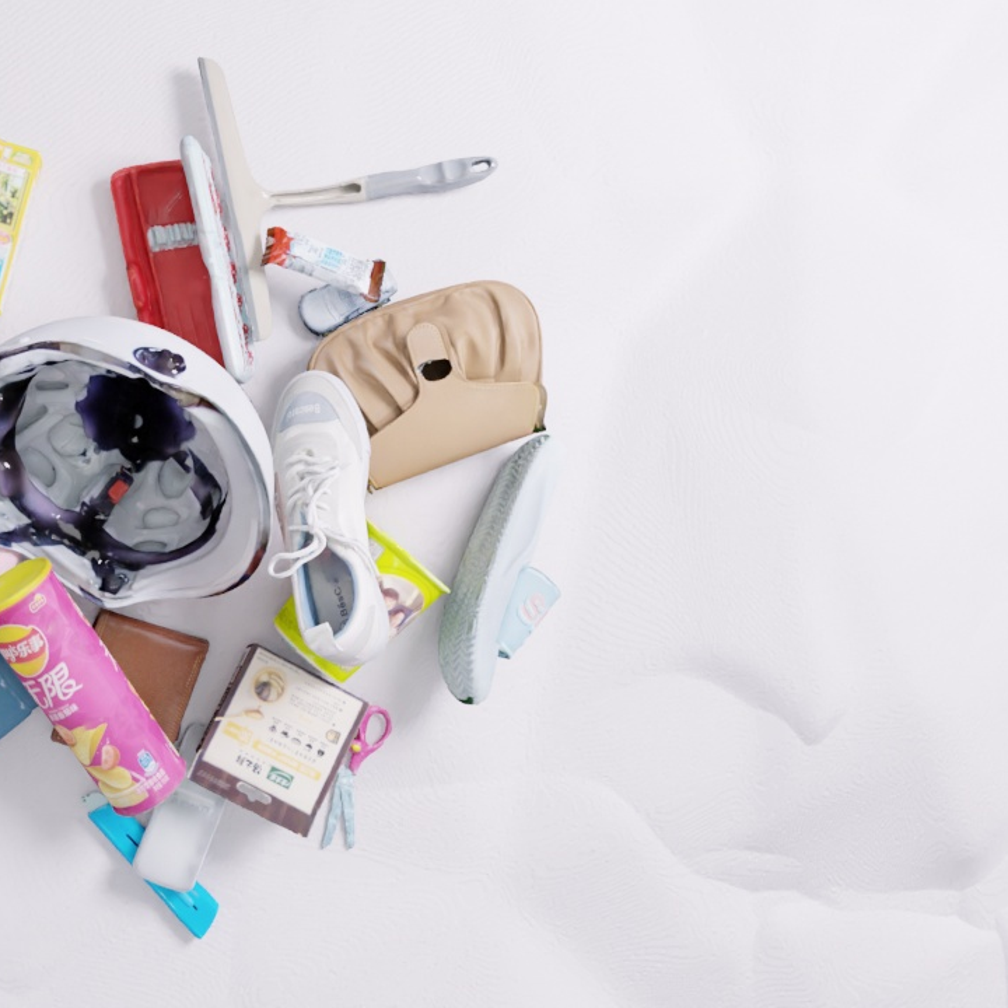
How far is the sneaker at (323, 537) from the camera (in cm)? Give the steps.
Opposite edges: (304, 371), (342, 667)
True span across the view ~ 23.5 cm
Span in pixels = sqrt((342 - 304)**2 + (667 - 371)**2) = 298 px
Focal length ~ 1280 px
Distance = focal length * true span / span in pixels = 1280 * 23.5 / 298 = 100.9 cm
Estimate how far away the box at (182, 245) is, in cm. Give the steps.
Opposite edges: (182, 138), (239, 381)
True span across the view ~ 20.5 cm
Span in pixels = sqrt((239 - 182)**2 + (381 - 138)**2) = 250 px
Distance = focal length * true span / span in pixels = 1280 * 20.5 / 250 = 105.0 cm
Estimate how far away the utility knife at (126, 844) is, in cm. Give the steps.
Opposite edges: (86, 794), (211, 927)
True span across the view ~ 15.5 cm
Span in pixels = sqrt((211 - 86)**2 + (927 - 794)**2) = 183 px
Distance = focal length * true span / span in pixels = 1280 * 15.5 / 183 = 108.4 cm
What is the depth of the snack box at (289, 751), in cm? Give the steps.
Opposite edges: (313, 674), (246, 809)
True span across the view ~ 12.7 cm
Span in pixels = sqrt((313 - 246)**2 + (809 - 674)**2) = 151 px
Distance = focal length * true span / span in pixels = 1280 * 12.7 / 151 = 107.7 cm
